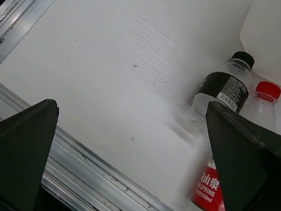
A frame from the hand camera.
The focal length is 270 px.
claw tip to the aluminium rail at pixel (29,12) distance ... 12.9 inches
